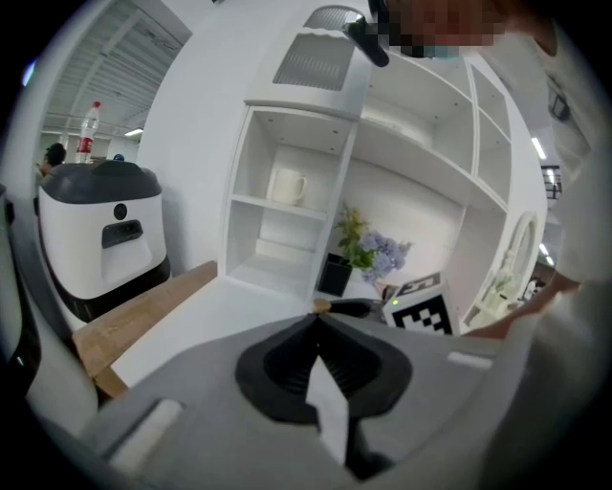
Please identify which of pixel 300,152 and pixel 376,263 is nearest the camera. Pixel 376,263
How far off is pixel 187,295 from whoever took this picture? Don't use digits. Fourteen inches
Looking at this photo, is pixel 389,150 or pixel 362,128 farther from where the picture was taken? Pixel 389,150
